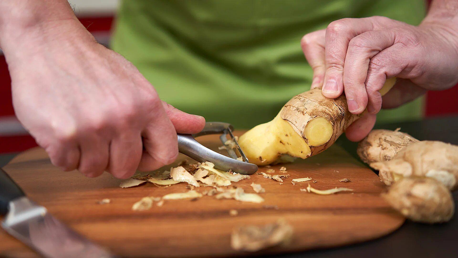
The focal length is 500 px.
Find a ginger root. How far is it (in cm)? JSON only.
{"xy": [300, 127], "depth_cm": 36.4}
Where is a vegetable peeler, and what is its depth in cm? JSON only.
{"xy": [215, 156], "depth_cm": 36.2}
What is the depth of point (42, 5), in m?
0.326
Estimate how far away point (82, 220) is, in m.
0.300
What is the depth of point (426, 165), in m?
0.314
